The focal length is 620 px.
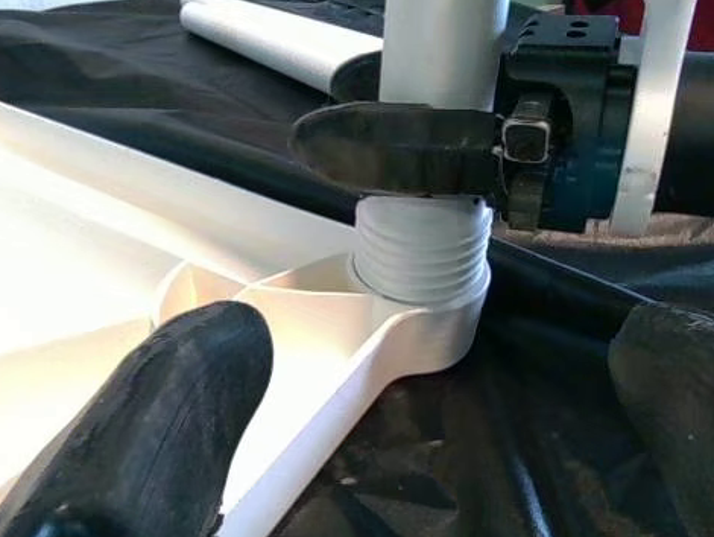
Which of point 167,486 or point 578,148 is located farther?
point 578,148

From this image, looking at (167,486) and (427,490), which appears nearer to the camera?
(167,486)

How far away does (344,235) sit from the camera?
247 mm

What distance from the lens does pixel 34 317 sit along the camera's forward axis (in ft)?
0.80

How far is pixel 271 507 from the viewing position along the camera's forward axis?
0.17m

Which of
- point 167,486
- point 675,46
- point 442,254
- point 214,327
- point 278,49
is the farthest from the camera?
point 278,49

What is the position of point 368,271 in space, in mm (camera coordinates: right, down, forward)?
(4, 1, 220)

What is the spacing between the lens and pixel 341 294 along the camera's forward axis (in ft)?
0.69

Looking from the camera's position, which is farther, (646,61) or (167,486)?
(646,61)

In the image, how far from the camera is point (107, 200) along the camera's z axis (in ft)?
1.00

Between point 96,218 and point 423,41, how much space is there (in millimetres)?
175

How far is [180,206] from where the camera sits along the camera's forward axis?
0.939ft

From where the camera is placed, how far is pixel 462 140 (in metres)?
0.17

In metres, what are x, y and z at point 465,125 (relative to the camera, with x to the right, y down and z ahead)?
(0.030, -0.039, 0.168)

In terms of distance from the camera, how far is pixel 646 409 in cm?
8.7

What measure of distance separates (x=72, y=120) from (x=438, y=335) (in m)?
0.27

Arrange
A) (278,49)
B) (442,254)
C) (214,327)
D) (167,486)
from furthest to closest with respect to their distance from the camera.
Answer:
(278,49)
(442,254)
(214,327)
(167,486)

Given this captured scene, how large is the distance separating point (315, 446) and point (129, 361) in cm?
11.2

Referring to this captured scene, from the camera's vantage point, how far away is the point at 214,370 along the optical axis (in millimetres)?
78

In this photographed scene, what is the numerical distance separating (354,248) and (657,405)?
156 millimetres

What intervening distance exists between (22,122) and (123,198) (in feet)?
0.23

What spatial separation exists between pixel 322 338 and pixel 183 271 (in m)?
0.06

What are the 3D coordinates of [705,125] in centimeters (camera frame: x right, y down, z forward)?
(9.1, -3.7, 15.6)
